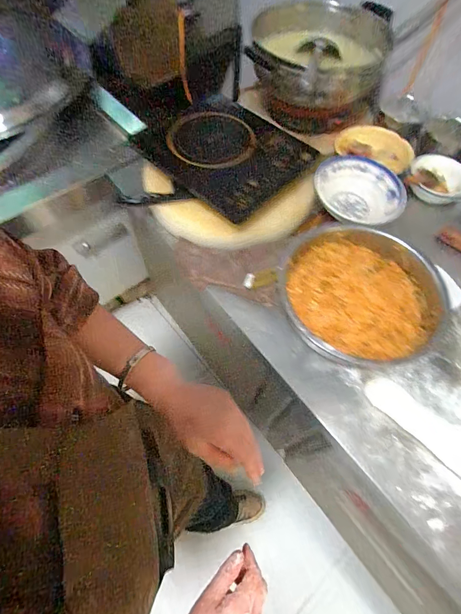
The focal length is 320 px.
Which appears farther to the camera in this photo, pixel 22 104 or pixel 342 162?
pixel 22 104

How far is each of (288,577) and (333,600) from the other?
163 millimetres

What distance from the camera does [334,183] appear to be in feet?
2.64

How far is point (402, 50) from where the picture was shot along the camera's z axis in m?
0.85

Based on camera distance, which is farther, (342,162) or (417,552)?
(342,162)

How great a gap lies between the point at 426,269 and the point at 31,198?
957 millimetres

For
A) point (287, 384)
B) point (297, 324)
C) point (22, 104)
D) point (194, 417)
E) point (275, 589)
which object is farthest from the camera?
point (275, 589)

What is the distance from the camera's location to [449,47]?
2.600ft

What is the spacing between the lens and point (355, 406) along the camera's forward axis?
1.884 ft

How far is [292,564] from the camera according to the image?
1154 millimetres

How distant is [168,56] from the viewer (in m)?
1.00

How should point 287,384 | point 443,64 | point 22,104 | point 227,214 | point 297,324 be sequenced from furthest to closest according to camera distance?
point 22,104
point 443,64
point 227,214
point 287,384
point 297,324

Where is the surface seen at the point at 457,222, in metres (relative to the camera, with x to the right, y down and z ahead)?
(0.609, -0.227, 0.871)

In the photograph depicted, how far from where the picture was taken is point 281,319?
65.9 cm

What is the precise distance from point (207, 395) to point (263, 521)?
1167mm

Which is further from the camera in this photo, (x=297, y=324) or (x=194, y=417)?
(x=297, y=324)

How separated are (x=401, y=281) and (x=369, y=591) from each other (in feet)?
3.64

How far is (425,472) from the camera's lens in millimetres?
530

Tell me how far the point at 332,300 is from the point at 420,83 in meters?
0.74

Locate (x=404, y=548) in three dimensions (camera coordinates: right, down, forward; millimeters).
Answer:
(330, 459, 621)

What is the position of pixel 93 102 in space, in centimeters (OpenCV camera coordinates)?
(-41.5, -62.0, 97.1)

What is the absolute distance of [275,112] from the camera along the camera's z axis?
860mm

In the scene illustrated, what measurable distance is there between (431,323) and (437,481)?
0.26m
